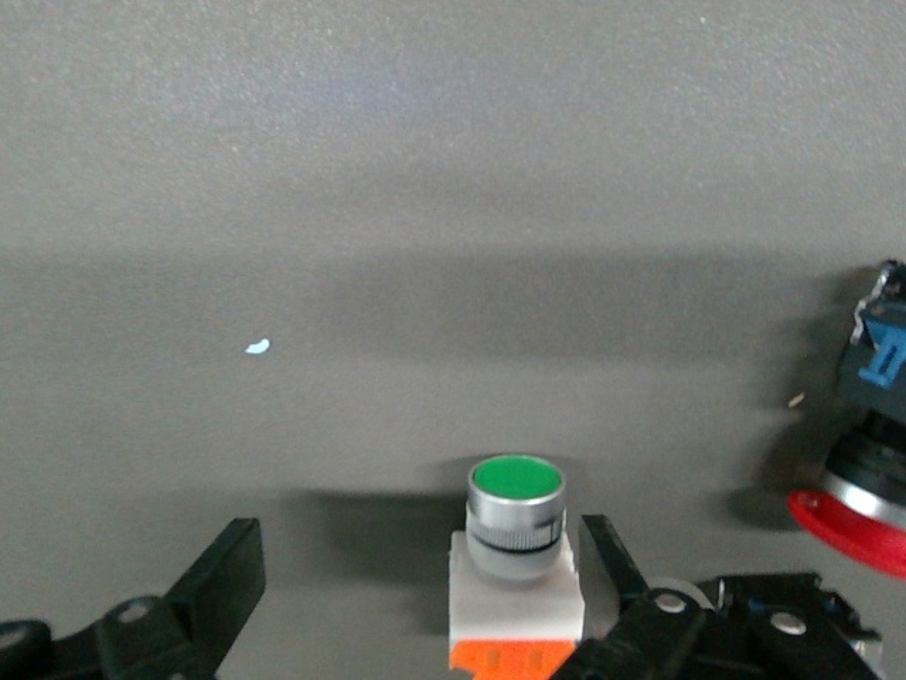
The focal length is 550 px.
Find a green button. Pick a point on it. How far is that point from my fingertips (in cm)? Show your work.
Where the fingertips would meet: at (422, 553), depth ≈ 16.4 cm
Green button: at (520, 478), depth ≈ 15.2 cm
Forward = object depth - fingertip depth = 15.2 - 16.4 = -1.2 cm
Right of the fingertips ≈ 2.8 cm
Down from the fingertips ≈ -2.6 cm
Straight-line distance = √(forward² + right² + down²) = √((-1.2)² + 2.8² + (-2.6)²) = 4.0 cm
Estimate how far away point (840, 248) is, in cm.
14.7
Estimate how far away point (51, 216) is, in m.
0.145
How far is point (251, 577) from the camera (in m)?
0.142
